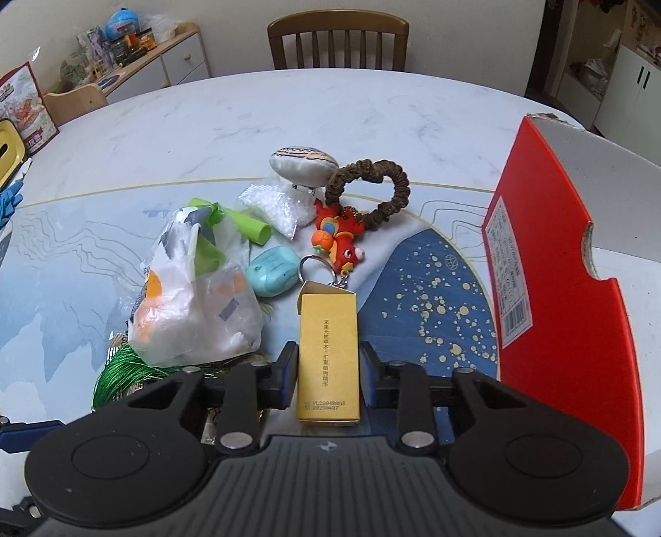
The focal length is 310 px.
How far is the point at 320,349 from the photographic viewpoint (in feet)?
0.432

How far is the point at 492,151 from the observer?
0.983ft

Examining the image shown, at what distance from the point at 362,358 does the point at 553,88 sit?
3283mm

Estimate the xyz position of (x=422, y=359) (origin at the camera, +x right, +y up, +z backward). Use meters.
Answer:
(0.059, -0.052, -0.182)

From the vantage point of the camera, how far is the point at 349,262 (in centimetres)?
21.3

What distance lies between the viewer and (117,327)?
0.202 meters

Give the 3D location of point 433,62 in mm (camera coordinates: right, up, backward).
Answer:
(400, 806, -922)

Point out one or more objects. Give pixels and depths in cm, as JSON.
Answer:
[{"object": "green tassel", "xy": [123, 371], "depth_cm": 12.2}, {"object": "red fish charm", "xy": [339, 239], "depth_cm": 21.8}, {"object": "red box", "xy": [557, 289], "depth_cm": 12.0}, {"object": "mint case", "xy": [274, 271], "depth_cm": 20.0}, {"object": "yellow box", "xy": [328, 351], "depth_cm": 13.1}, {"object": "wooden chair", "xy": [337, 22], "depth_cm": 75.4}]

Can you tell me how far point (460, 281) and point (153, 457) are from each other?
21.3cm

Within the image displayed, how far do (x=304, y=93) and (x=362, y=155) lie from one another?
182mm

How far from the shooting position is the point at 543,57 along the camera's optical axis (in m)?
1.771

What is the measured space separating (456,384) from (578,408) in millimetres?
70

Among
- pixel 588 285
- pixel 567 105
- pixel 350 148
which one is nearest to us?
pixel 588 285

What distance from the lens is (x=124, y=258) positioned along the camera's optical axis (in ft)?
0.786

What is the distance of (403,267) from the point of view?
22.0cm

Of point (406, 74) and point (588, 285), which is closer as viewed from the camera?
point (588, 285)

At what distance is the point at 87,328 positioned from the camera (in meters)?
0.202

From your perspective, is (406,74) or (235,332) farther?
(406,74)
